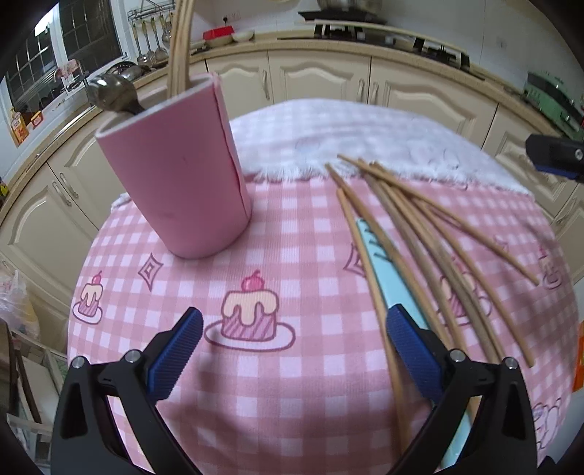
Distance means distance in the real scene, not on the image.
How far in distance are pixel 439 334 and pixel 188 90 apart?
0.222 m

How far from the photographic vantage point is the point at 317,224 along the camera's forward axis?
0.166 metres

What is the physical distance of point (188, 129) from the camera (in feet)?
0.291

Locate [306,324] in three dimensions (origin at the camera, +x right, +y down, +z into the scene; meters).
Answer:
(0.007, 0.046, 0.125)

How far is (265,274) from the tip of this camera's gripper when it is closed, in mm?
28

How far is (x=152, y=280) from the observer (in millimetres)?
146

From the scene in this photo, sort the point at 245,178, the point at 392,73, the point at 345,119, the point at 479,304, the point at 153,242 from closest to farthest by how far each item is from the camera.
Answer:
1. the point at 479,304
2. the point at 153,242
3. the point at 245,178
4. the point at 345,119
5. the point at 392,73

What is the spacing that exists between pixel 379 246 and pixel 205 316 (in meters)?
0.125

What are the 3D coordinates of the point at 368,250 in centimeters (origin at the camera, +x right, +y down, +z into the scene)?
(5.0, 0.4, 14.7)

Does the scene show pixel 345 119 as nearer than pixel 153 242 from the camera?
No

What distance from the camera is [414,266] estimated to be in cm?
13.9

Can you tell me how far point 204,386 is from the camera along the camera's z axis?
0.104 m

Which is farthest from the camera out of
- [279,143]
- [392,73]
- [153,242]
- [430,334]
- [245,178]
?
[392,73]

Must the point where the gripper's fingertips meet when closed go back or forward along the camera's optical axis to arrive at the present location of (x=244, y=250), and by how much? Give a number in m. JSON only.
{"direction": "forward", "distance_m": 0.026}

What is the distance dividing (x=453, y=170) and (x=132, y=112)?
302 millimetres

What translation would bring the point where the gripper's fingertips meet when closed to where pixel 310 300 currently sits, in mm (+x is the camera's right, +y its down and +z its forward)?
(10, -1, 2)

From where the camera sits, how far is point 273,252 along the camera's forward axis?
15.4 centimetres

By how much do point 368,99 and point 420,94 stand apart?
0.179 meters

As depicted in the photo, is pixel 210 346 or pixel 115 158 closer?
pixel 115 158

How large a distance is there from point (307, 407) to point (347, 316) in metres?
0.058

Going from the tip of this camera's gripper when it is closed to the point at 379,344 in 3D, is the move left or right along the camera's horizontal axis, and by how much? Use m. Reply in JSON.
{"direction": "right", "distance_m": 0.049}

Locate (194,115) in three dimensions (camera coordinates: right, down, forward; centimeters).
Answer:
(-4.7, -6.1, 8.6)

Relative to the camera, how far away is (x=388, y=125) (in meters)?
0.251

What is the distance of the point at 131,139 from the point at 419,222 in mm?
193

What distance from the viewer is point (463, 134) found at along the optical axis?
1.570 feet

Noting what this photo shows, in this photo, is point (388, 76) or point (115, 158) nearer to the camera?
point (115, 158)

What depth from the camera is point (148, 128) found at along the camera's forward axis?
2.95 inches
